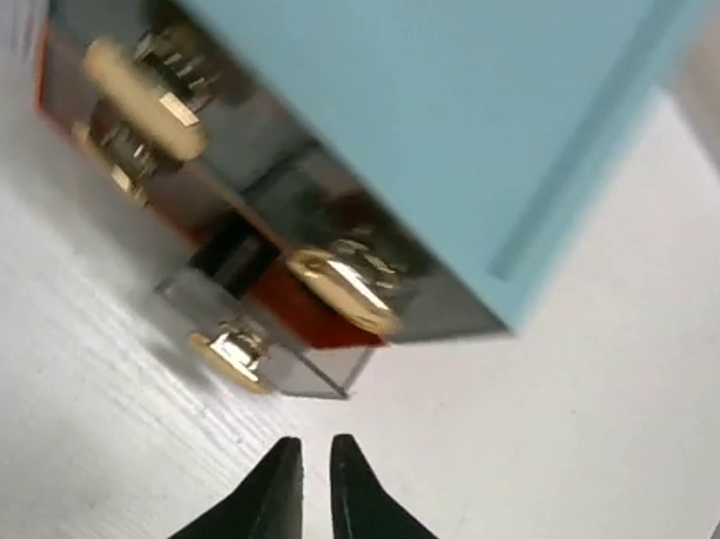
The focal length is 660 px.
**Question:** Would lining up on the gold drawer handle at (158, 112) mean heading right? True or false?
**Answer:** false

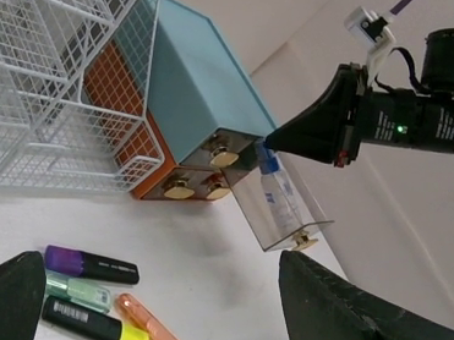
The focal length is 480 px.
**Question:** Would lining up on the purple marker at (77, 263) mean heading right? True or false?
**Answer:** false

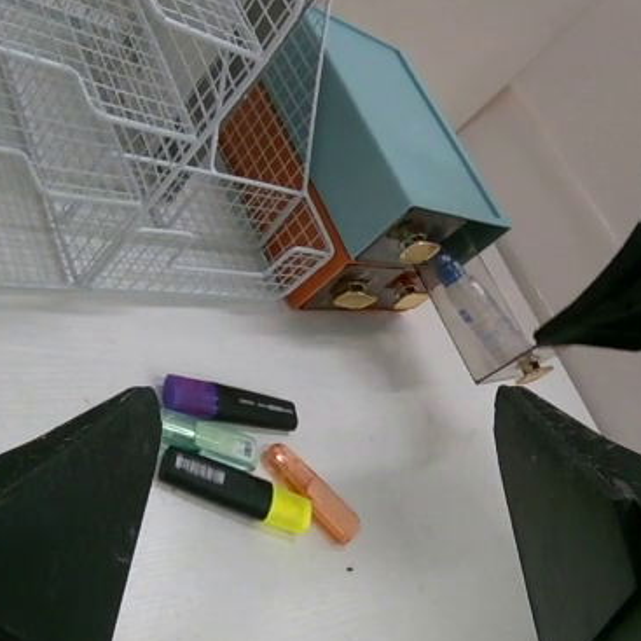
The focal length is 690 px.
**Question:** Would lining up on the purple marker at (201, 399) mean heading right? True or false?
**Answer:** false

